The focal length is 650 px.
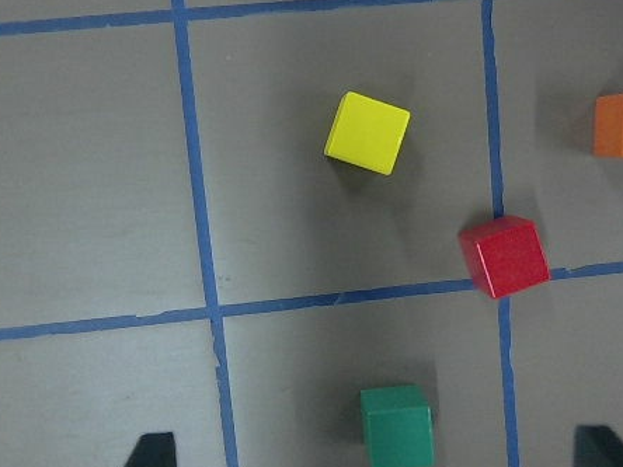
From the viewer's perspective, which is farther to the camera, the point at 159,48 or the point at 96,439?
the point at 96,439

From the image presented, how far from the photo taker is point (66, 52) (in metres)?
0.502

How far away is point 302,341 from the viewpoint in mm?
544

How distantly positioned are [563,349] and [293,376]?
0.231 m

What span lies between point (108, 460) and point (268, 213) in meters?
0.245

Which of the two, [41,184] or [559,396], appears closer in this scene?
[41,184]

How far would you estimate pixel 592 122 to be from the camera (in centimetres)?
53.2

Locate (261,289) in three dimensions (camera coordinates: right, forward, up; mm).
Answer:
(-41, 536, -46)

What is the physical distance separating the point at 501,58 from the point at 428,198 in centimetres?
12.8

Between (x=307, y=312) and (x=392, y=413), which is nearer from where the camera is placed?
(x=392, y=413)

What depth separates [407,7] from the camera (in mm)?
512

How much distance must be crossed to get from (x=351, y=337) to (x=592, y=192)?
23.5 centimetres

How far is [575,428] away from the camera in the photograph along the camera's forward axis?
568 millimetres

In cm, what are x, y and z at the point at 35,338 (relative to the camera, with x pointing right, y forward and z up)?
(-22.2, 53.1, -8.5)

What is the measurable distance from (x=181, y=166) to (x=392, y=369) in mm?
242

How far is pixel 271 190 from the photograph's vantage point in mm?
526

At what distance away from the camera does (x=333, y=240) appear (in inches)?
21.03

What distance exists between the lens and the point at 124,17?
50.1 centimetres

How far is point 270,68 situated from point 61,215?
0.203 meters

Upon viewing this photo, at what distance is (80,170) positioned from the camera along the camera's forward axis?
515 mm

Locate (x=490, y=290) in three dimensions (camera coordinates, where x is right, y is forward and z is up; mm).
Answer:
(136, 497, -44)
